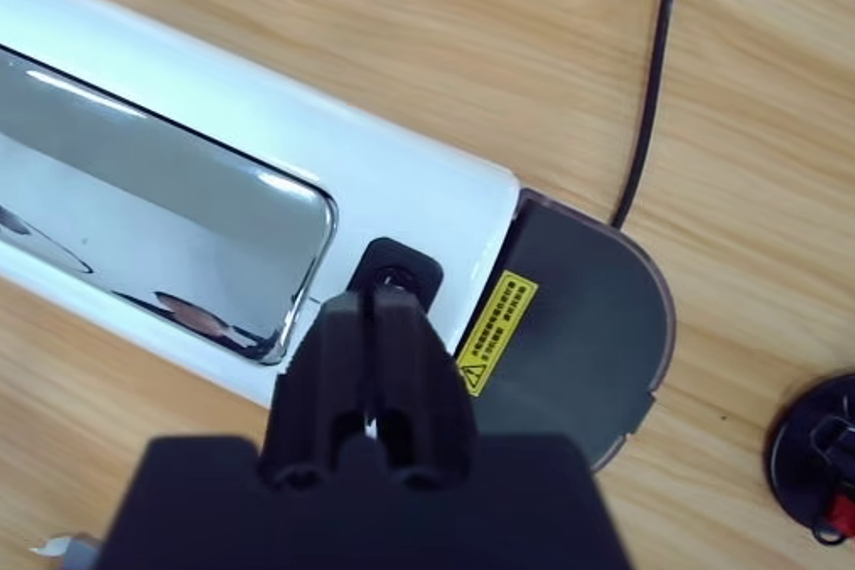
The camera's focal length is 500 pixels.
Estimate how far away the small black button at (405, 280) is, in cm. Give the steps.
True size ≈ 2.1 cm
Edges: (360, 260), (435, 294)
Apparent size = √((435 − 360)² + (294 − 260)²) = 82 px
Distance = focal length × true size / apparent size = 500 × 2.1 / 82 = 12.8 cm
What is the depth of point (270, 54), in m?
0.335
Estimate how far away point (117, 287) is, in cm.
13.9
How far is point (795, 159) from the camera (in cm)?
29.2
